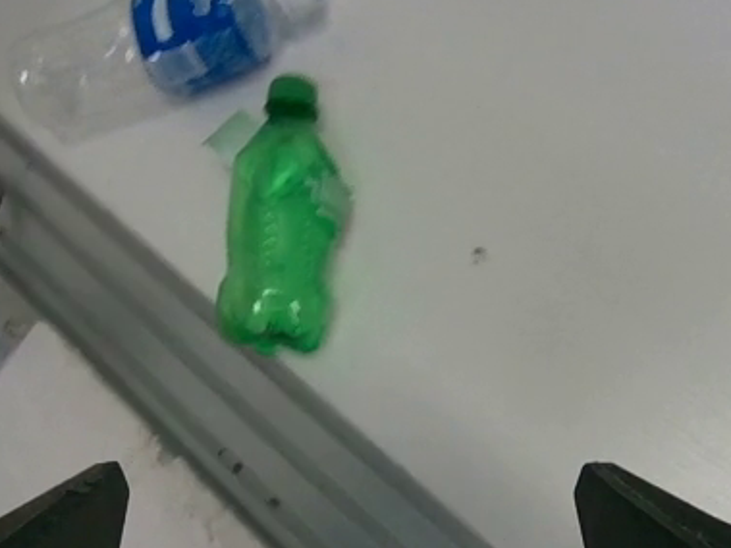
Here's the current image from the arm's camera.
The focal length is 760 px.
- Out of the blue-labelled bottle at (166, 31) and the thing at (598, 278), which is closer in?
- The thing at (598, 278).
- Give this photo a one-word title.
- Bottles
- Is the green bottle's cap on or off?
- The green bottle's cap is on.
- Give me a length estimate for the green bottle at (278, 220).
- 6.2 in.
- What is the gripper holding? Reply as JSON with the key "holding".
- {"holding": null}
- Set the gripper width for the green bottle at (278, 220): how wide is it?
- 2.6 in.
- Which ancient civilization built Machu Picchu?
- Machu Picchu was built by the Inca civilization.
